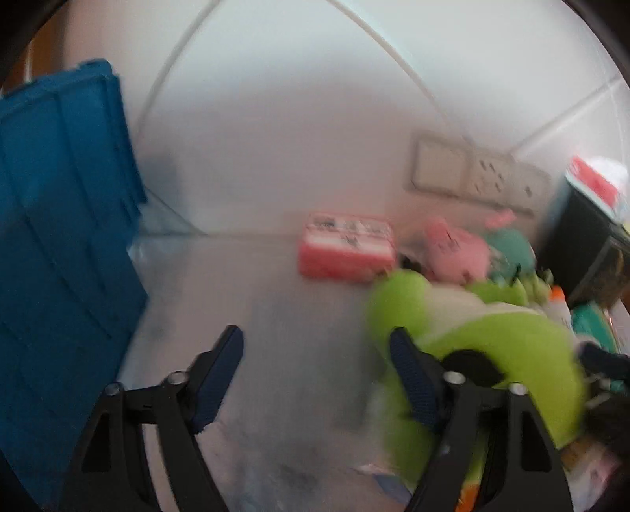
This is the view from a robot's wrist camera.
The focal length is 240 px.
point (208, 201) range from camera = 0.339 m
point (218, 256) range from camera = 0.340 m
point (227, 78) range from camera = 0.218 m
